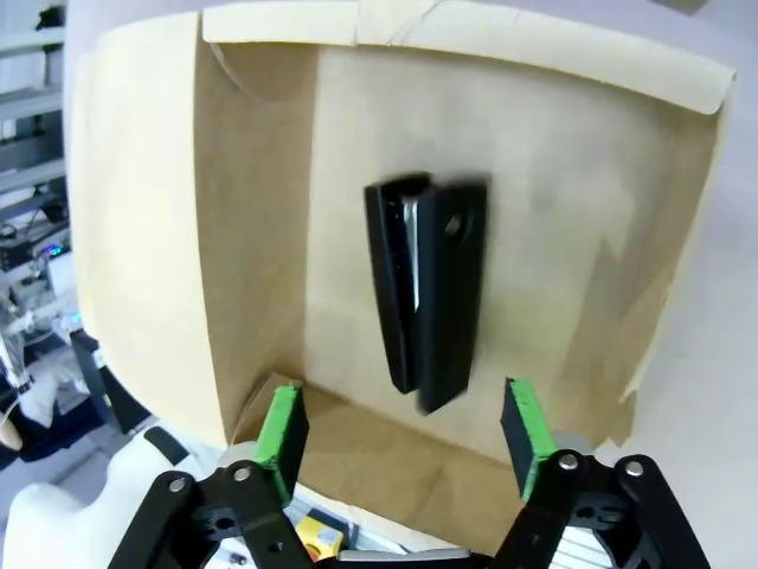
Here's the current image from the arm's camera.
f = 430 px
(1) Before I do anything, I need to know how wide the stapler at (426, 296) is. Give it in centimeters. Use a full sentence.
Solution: The real-world width of the stapler at (426, 296) is close to 5.3 centimeters.
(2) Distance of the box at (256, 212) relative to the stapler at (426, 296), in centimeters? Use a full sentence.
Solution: The estimated distance from the box at (256, 212) to the stapler at (426, 296) is 9.6 centimeters.
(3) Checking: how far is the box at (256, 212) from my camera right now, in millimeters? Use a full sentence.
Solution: The box at (256, 212) lies at roughly 212 millimeters from the camera.
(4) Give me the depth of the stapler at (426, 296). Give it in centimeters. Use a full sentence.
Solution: The stapler at (426, 296) appears at a camera distance of 19.8 centimeters.
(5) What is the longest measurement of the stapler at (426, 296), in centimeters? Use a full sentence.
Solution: Based on the photo, the length of the stapler at (426, 296) is estimated at 12.9 centimeters.
